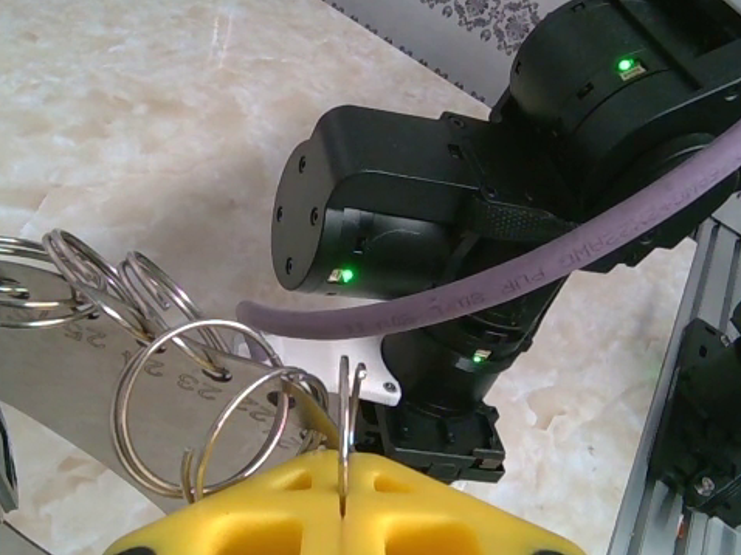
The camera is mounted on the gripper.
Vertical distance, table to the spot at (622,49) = 27.3 cm.
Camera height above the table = 33.8 cm.
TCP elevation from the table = 25.1 cm.
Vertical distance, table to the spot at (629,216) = 26.1 cm.
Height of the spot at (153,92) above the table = 0.0 cm.
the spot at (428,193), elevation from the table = 21.9 cm.
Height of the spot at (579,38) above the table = 26.7 cm.
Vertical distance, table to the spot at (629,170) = 25.1 cm.
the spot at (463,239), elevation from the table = 20.3 cm.
